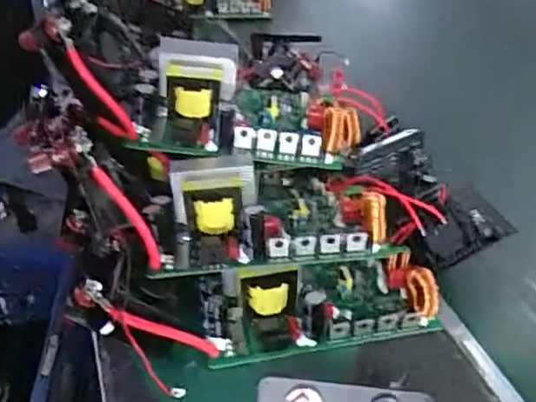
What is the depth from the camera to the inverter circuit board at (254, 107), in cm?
54.7
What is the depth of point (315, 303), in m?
0.470
